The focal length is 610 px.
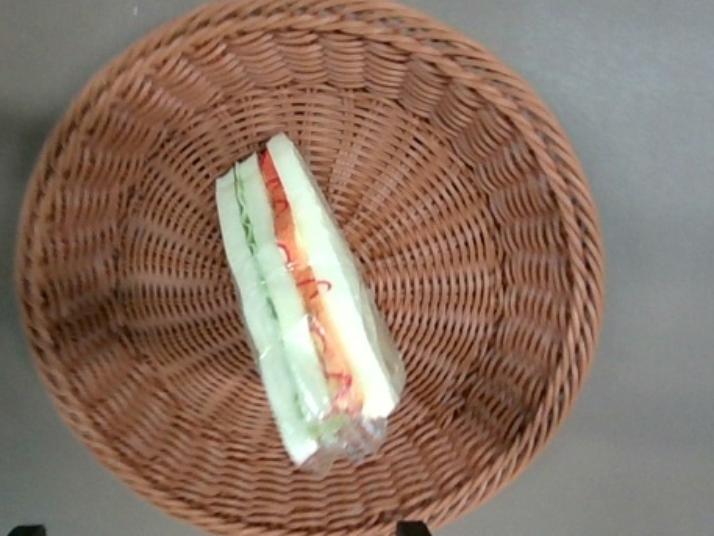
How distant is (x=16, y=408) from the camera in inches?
14.79

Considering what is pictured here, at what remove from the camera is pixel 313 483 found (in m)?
0.362

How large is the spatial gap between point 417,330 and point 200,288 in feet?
0.417

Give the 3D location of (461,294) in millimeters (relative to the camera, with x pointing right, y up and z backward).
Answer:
(58, -15, -347)

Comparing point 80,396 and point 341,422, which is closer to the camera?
point 341,422

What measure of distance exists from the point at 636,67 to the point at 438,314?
16.4 centimetres

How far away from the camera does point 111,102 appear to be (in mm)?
272

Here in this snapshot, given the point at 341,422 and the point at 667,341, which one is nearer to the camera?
the point at 341,422

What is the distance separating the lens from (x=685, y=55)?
1.075ft

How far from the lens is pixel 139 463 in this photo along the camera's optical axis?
336 millimetres

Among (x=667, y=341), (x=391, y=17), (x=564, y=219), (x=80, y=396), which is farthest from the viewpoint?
(x=667, y=341)

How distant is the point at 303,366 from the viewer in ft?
0.806

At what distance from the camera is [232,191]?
0.976 ft

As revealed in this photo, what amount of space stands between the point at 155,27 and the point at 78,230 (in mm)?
115

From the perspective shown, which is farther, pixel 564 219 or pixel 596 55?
pixel 596 55

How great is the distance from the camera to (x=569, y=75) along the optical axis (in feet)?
1.078

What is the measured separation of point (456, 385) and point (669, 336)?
127 mm

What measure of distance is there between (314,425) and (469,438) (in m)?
0.140

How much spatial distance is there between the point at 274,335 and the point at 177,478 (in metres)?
0.145

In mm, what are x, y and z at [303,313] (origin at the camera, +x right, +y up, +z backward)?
(-23, -19, -254)

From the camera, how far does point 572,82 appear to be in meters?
0.330

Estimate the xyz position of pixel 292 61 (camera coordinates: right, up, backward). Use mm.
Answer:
(-31, 99, -294)

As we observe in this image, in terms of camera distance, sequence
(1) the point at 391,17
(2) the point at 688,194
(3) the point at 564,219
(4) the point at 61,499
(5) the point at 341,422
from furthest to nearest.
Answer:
1. (4) the point at 61,499
2. (2) the point at 688,194
3. (3) the point at 564,219
4. (1) the point at 391,17
5. (5) the point at 341,422
